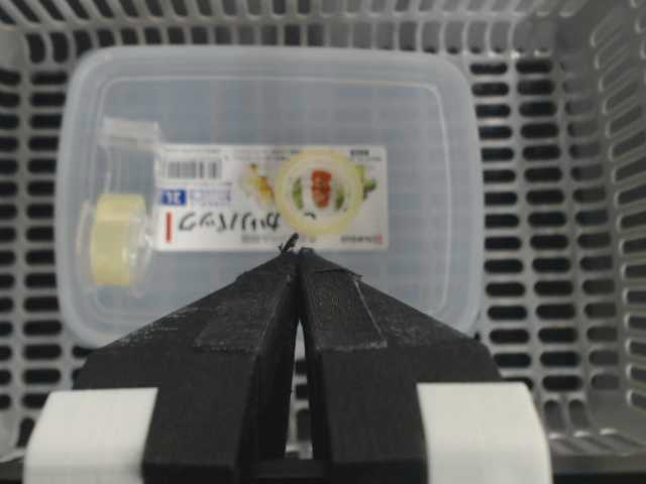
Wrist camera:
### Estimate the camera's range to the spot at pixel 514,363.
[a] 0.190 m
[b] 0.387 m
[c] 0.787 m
b

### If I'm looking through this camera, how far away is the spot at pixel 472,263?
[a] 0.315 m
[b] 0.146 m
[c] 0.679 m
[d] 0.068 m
a

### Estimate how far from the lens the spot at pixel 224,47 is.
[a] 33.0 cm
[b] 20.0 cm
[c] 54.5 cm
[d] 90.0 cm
a

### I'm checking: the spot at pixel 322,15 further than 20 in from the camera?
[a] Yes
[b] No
b

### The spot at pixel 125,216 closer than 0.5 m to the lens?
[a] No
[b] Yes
b

